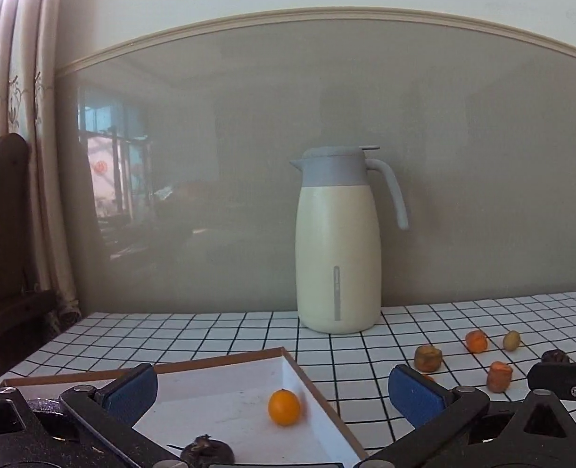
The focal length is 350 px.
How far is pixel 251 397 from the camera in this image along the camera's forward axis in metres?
0.343

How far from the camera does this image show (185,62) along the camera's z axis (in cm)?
61.2

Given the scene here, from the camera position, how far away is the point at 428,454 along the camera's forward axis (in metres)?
0.059

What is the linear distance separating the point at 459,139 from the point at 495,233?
19.2 centimetres

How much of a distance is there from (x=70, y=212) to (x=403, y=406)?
2.486 ft

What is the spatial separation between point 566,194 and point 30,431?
0.859 metres

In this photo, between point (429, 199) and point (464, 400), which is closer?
point (464, 400)

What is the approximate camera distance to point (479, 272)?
24.27 inches

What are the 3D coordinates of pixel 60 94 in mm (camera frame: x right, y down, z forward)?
(-501, -335, 631)

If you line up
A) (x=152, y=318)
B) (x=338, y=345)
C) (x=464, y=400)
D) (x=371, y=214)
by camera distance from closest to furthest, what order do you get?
(x=464, y=400)
(x=338, y=345)
(x=371, y=214)
(x=152, y=318)

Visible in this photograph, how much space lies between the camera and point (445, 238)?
0.615 metres

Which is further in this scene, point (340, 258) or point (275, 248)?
point (275, 248)

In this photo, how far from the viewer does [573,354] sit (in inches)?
13.75

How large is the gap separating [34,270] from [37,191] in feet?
0.554

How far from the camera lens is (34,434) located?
2.13 inches

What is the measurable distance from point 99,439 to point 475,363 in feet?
1.445

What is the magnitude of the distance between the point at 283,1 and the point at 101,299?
725mm

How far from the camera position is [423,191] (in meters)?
0.610

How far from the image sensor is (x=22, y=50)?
0.549 meters

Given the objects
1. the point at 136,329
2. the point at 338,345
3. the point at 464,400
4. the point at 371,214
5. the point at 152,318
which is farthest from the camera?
the point at 152,318

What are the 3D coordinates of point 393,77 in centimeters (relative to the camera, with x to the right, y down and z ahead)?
(19.5, -29.6, 59.0)

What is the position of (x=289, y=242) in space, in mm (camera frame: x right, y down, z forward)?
(3, 14, 637)

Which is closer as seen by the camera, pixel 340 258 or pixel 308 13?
pixel 340 258
